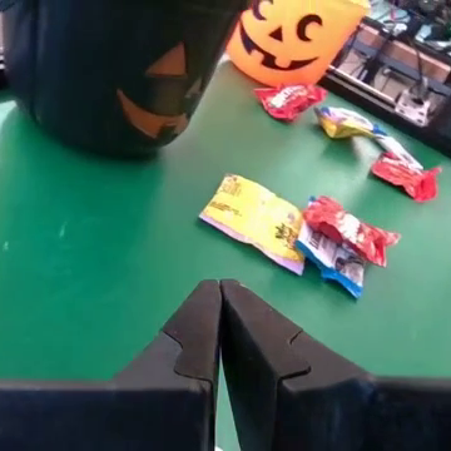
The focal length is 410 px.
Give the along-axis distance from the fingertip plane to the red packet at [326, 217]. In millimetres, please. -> approx. 203 mm
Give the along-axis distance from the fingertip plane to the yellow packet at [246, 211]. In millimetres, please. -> approx. 199 mm
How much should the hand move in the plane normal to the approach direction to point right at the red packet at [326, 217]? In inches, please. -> 3.9 in to the right and 1.7 in down
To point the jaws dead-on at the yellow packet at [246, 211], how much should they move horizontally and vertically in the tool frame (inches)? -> 1.4 in to the right and 1.5 in down
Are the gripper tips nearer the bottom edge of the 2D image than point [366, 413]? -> no
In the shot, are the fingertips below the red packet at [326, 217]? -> yes
